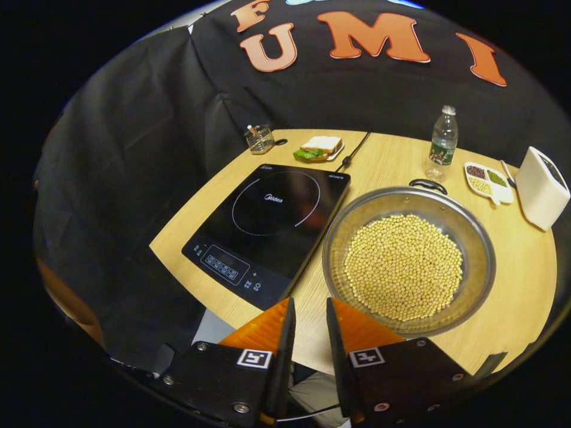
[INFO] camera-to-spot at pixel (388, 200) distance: 12.5 inches
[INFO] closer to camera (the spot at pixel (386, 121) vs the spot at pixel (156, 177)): The spot at pixel (386, 121)
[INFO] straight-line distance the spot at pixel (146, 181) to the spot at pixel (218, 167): 17.7 inches
